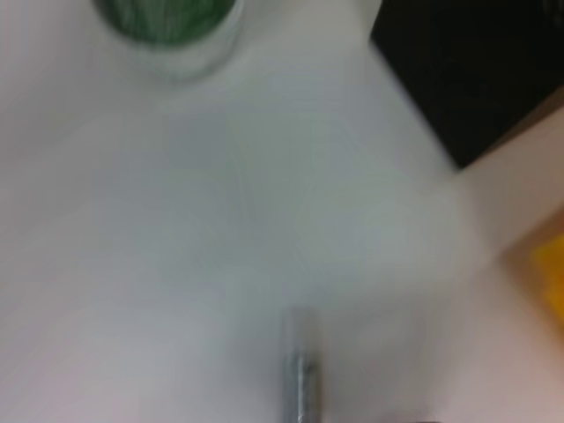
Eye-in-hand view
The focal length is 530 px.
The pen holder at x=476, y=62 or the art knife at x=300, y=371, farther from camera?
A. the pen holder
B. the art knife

B

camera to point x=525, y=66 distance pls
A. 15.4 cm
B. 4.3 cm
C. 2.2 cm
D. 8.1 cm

A

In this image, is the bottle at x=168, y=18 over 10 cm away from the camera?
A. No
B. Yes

B

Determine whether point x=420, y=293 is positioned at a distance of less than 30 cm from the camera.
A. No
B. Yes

B

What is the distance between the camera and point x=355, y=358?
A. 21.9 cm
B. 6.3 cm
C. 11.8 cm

A

